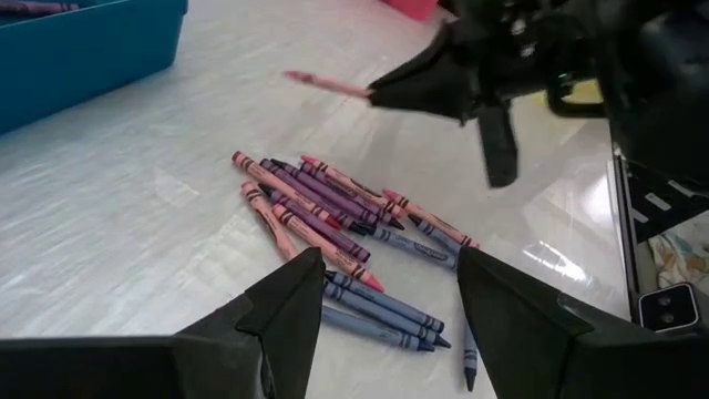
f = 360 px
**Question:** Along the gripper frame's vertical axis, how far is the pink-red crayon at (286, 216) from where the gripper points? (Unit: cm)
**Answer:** For the arm to point straight at the pink-red crayon at (286, 216), its up/down shift in the tool frame is 3 cm down.

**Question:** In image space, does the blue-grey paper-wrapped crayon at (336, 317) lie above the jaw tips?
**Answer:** No.

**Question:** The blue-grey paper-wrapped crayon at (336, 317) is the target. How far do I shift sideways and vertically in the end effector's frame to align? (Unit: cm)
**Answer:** You'd move 2 cm to the left and 8 cm down.

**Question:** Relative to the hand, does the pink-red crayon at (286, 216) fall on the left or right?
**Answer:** I'm going with left.

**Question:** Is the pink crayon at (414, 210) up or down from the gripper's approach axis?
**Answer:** To aim directly at the pink crayon at (414, 210), the end effector must shift, in its own frame, down.

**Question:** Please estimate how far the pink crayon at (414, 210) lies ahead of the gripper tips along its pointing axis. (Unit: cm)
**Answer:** Roughly 17 cm.

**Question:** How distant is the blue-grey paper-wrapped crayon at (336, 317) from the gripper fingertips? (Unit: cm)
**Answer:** About 11 cm straight-line.

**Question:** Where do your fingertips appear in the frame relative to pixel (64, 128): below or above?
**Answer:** In the frame, the fingertips are below pixel (64, 128).

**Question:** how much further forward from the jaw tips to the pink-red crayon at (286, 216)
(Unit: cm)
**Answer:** About 12 cm along the axis.

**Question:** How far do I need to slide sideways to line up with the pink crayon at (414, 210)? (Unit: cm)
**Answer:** It's 4 cm to the right.

